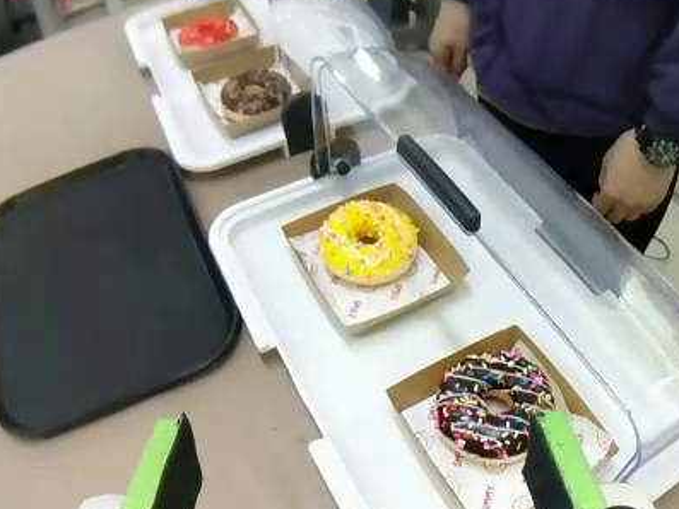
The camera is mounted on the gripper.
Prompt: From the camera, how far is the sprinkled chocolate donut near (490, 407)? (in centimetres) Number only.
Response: 46.5

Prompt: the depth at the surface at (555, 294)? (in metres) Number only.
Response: 0.364

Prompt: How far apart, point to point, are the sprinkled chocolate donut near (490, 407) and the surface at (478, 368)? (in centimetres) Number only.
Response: 3.3

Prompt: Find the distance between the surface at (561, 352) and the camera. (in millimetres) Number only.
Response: 508

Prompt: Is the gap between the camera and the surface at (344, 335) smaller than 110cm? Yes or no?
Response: yes

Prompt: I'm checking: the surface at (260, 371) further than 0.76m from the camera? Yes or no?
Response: no

